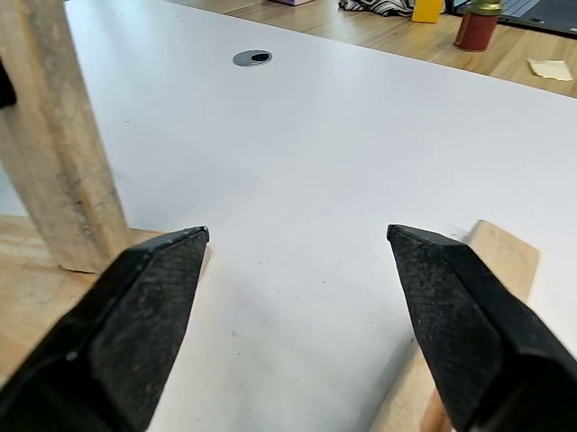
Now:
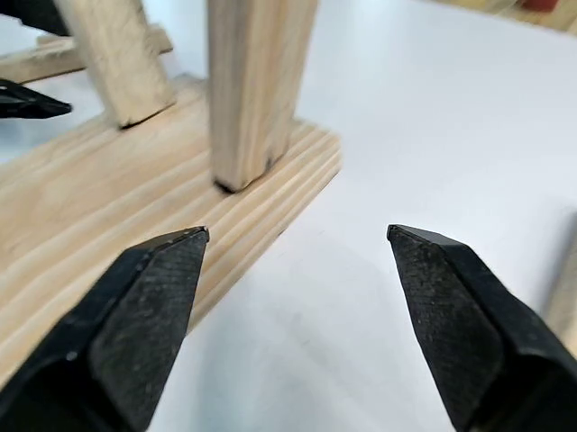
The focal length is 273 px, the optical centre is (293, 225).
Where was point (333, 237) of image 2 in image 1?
[264, 276]
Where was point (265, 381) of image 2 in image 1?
[199, 397]
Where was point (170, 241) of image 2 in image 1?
on the gripper
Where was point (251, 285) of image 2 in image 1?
[194, 321]
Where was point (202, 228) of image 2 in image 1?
on the gripper
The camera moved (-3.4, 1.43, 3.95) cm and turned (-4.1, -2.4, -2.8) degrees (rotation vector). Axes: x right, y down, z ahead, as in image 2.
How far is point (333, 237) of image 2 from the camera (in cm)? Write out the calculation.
In image 1: (264, 276)
Lens distortion: small
Without the rotation = (264, 276) rotated by (4.1, 2.4, 2.8) degrees = (274, 255)
Shift in x = 274 - 333 = -59 px
Pixels from centre = 274 - 293 = -19 px
Depth = (focal length * move right - pixels from centre * move ahead) / shift = (273 * (-3.4) - (-19) * 3.95) / (-59) = (-928.2 - (-75.05)) / (-59) = -853.15 / (-59) = 14.5 cm
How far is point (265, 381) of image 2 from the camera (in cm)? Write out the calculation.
In image 1: (199, 397)
Lens distortion: small
Without the rotation = (199, 397) rotated by (4.1, 2.4, 2.8) degrees = (208, 365)
Shift in x = 208 - 265 = -57 px
Pixels from centre = 208 - 293 = -85 px
Depth = (focal length * move right - pixels from centre * move ahead) / shift = (273 * (-3.4) - (-85) * 3.95) / (-57) = (-928.2 - (-335.75)) / (-57) = -592.45 / (-57) = 10.4 cm
